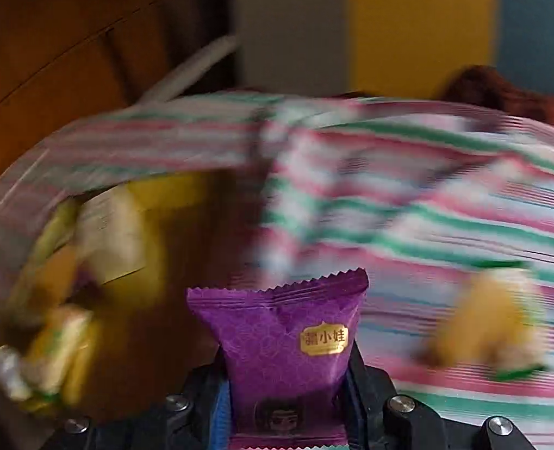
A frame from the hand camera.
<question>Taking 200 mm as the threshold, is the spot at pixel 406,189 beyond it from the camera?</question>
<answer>yep</answer>
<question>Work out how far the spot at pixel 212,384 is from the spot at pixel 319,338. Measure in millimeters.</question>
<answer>33 mm</answer>
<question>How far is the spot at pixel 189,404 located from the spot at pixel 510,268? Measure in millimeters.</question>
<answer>300 mm</answer>
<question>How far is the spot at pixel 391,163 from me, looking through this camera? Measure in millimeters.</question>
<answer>372 mm</answer>
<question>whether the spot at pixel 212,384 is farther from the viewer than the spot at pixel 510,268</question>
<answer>nope</answer>
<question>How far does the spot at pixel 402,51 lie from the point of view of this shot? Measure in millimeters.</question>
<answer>762 mm</answer>
